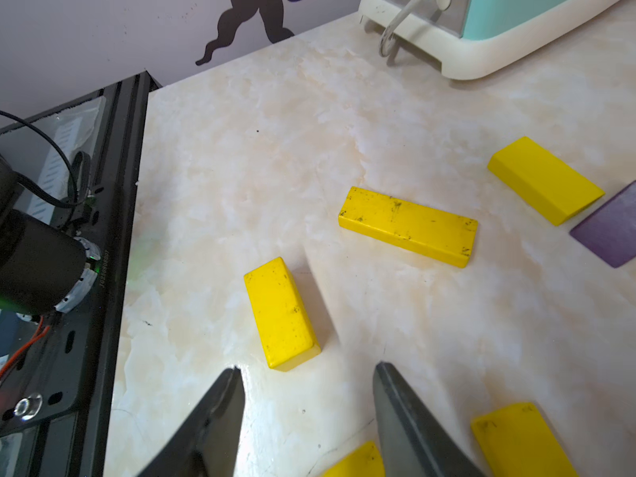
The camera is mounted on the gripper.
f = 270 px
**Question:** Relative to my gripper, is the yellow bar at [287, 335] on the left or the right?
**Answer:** left

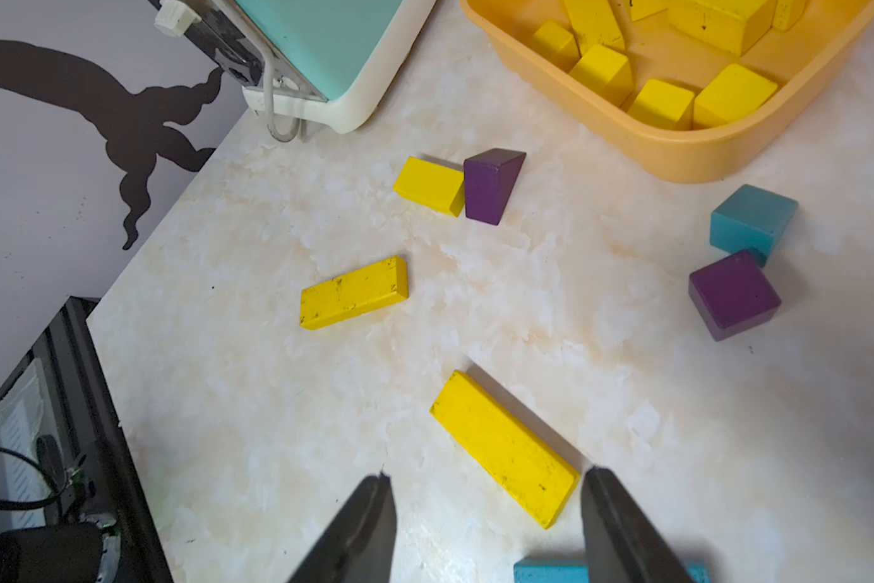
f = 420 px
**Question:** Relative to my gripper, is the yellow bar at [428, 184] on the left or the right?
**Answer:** left

